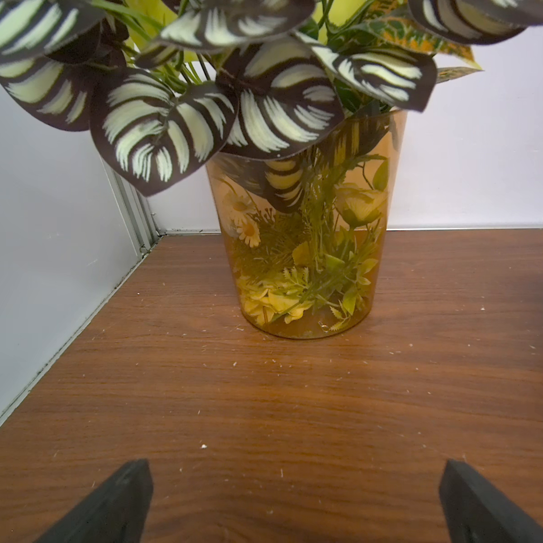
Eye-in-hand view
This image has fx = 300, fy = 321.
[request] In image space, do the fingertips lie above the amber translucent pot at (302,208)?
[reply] no
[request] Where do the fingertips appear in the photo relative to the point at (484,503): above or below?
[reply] above
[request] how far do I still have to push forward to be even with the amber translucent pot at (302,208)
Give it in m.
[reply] 0.159
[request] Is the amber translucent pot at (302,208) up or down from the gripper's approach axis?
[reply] up
